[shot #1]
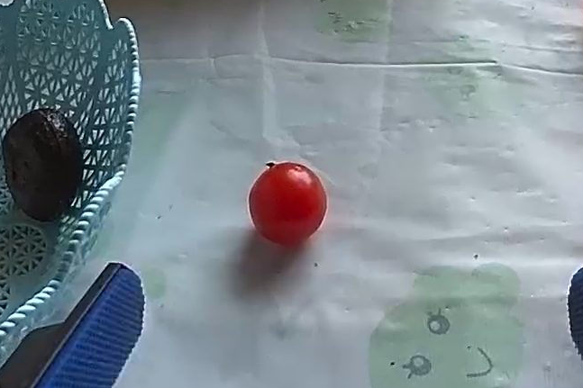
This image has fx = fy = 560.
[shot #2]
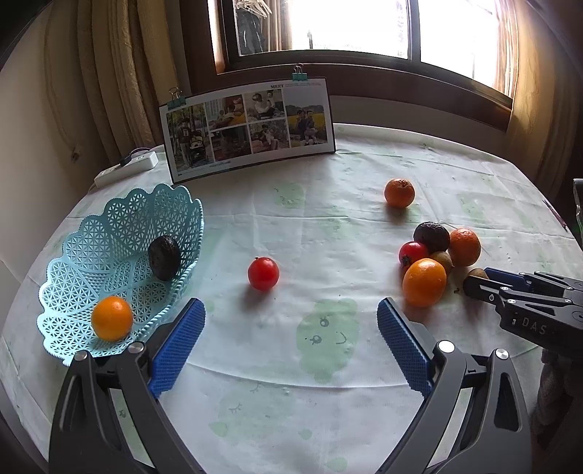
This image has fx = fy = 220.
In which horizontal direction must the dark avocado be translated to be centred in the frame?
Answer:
right
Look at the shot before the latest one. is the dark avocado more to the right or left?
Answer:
left
